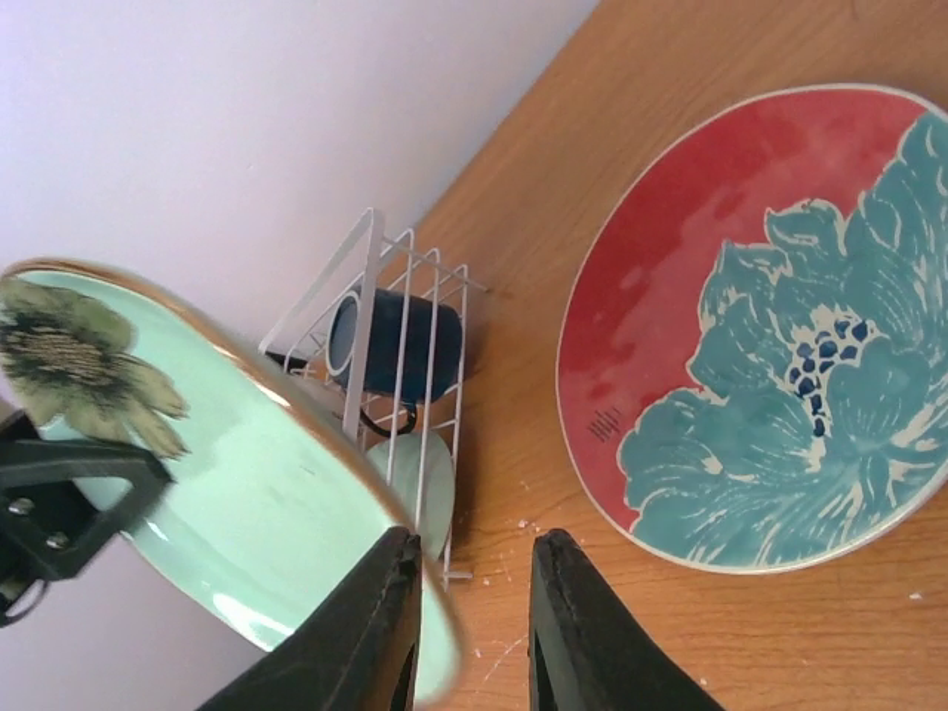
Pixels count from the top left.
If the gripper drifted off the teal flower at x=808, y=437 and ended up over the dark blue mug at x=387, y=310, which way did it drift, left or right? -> Left
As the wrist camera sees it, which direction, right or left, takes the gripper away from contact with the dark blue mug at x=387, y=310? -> Right
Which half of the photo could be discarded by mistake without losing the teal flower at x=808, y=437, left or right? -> Left
